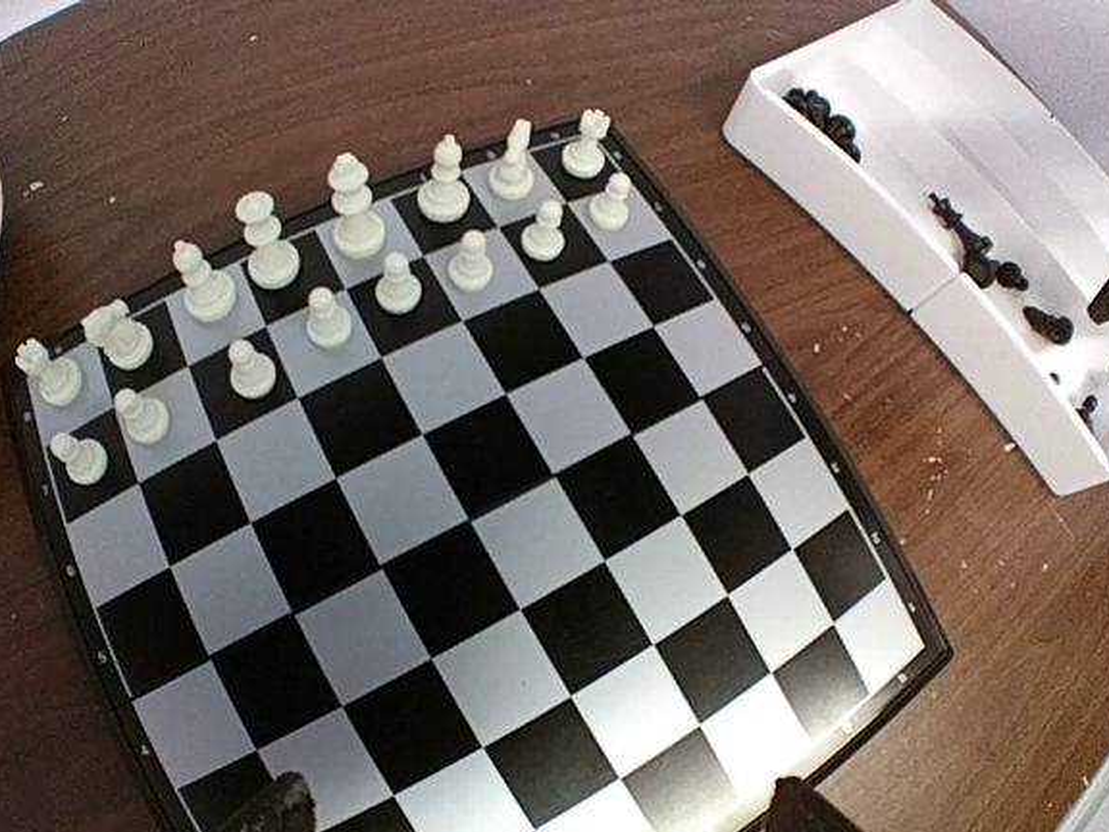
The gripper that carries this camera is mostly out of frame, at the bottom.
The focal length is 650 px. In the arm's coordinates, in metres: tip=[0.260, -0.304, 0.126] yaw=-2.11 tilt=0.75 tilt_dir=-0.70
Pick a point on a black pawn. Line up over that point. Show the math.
Black pawn: pixel (1054, 328)
Where the gripper would land: (494, 755)
Offset right in the picture ≈ 0.310 m
Offset up in the picture ≈ 0.193 m
Picture right, in the arm's axes = (cos(yaw), sin(yaw)) = (cos(-2.11), sin(-2.11)) = (-0.513, -0.858)
Picture up, in the arm's axes = (-sin(yaw), cos(yaw)) = (0.858, -0.513)
Move = offset right × picture right + offset up × picture up = 0.310 × (-0.513, -0.858) + 0.193 × (0.858, -0.513) = (0.007, -0.365) m
Target = tip + move = (0.260, -0.304) + (0.007, -0.365) = (0.267, -0.669) m
Distance to move = √(0.007² + (-0.365)²) = 0.365 m
Lined up before the move (within 0.02 m)? 0.365 ≥ 0.02, so no
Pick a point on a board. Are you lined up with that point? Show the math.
Board: pixel (538, 572)
Where the gripper would land: (494, 755)
Offset right in the picture ≈ 0.013 m
Offset up in the picture ≈ 0.057 m
Picture right, in the arm's axes = (cos(yaw), sin(yaw)) = (cos(-2.11), sin(-2.11)) = (-0.513, -0.858)
Picture up, in the arm's axes = (-sin(yaw), cos(yaw)) = (0.858, -0.513)
Move = offset right × picture right + offset up × picture up = 0.013 × (-0.513, -0.858) + 0.057 × (0.858, -0.513) = (0.042, -0.040) m
Target = tip + move = (0.260, -0.304) + (0.042, -0.040) = (0.302, -0.344) m
Distance to move = √(0.042² + (-0.040)²) = 0.058 m
Lined up (within 0.02 m)? 0.058 ≥ 0.02, so no
